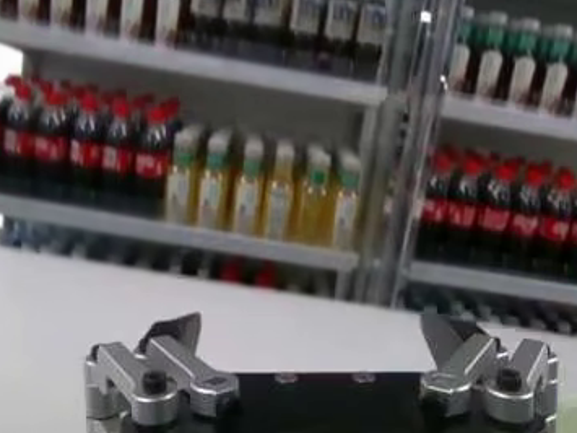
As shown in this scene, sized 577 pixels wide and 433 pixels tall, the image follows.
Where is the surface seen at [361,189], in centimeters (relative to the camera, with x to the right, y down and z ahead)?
(15.9, -5.9, 117.3)

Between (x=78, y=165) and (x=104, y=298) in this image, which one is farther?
(x=78, y=165)

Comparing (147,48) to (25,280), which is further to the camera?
(147,48)

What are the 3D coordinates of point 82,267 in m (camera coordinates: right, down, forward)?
(-0.249, 0.061, 0.646)

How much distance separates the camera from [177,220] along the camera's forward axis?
115.4 centimetres

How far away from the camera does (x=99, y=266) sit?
0.66 m

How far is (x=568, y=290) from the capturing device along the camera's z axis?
118.7 centimetres

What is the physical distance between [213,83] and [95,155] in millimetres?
423

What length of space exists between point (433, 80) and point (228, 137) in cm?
45.6

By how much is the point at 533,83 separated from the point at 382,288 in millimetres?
573

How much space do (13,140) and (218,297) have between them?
72.8 cm

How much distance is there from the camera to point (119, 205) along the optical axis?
1.15 meters

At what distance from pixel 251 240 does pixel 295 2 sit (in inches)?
19.86

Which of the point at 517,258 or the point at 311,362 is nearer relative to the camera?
the point at 311,362

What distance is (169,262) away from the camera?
1.34 m

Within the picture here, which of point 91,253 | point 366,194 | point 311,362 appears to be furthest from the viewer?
point 91,253

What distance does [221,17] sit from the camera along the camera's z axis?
111.3cm

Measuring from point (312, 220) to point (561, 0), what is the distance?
0.88 meters

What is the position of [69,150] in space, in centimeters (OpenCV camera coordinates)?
(-46.6, -14.0, 112.5)

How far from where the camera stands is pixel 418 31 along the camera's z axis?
1.00 meters

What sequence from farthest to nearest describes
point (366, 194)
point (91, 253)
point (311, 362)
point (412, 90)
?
1. point (91, 253)
2. point (366, 194)
3. point (412, 90)
4. point (311, 362)

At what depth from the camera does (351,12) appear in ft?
3.65

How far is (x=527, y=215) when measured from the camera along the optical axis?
3.866 ft
